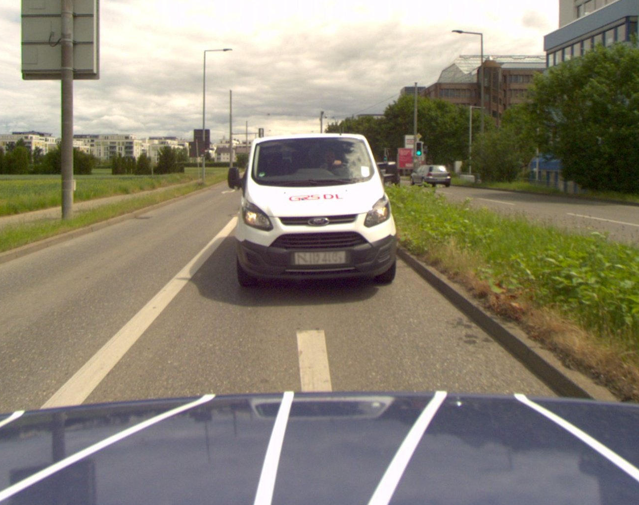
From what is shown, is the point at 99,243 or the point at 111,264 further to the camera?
the point at 99,243

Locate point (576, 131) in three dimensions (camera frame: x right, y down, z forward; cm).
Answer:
(1004, -481, 1782)

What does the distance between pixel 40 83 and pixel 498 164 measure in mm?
24046

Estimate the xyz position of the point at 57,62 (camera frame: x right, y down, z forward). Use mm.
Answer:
(-7402, -5266, 11437)

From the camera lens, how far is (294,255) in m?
5.14

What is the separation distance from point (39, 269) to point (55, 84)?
717 centimetres

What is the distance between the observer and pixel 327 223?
16.1ft

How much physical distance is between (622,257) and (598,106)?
47.7 ft

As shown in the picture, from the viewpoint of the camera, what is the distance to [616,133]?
1634 cm

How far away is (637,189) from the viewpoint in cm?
1765

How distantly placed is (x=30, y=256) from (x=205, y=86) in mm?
26560

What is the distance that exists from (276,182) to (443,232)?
110 inches

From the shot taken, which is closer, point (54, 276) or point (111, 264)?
point (54, 276)

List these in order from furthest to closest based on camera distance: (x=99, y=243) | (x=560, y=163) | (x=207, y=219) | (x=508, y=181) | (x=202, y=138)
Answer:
(x=202, y=138)
(x=508, y=181)
(x=560, y=163)
(x=207, y=219)
(x=99, y=243)

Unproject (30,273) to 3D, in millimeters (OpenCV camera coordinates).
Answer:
(-4731, 322, 7221)

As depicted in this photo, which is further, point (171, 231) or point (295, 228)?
point (171, 231)

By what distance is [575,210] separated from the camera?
50.3ft

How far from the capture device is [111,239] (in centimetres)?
1026

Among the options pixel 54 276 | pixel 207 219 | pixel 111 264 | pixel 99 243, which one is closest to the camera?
pixel 54 276

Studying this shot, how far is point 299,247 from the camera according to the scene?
479cm

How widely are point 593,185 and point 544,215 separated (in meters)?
6.55

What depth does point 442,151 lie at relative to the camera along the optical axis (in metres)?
72.2

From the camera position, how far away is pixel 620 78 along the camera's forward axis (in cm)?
1826
